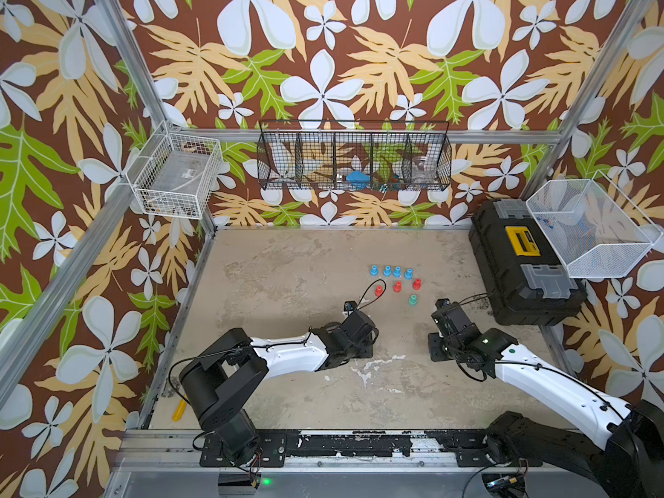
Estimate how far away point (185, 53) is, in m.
0.788
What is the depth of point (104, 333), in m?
0.705
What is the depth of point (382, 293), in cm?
103.8
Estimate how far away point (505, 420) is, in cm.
67.8
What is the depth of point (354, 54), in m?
0.794
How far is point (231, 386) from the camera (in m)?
0.451
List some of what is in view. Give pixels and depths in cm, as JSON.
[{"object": "white wire basket", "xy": [173, 176], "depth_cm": 87.0}, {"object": "black toolbox", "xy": [512, 253], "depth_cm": 92.3}, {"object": "white mesh basket", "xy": [595, 231], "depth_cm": 83.5}, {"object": "black wire basket", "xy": [317, 155], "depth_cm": 98.9}, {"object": "black base rail", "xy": [321, 447], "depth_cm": 76.7}]
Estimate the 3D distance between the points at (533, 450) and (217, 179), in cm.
114.3
